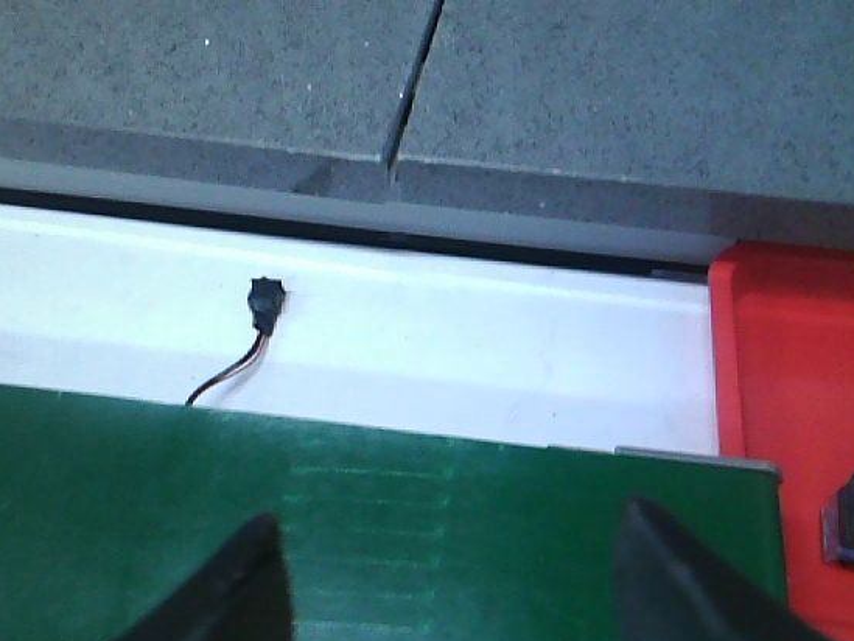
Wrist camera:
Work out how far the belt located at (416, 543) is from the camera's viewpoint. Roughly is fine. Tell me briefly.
34 cm, roughly.
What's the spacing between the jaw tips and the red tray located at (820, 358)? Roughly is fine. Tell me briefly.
I estimate 41 cm.
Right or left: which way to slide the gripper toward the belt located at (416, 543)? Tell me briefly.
That's left.
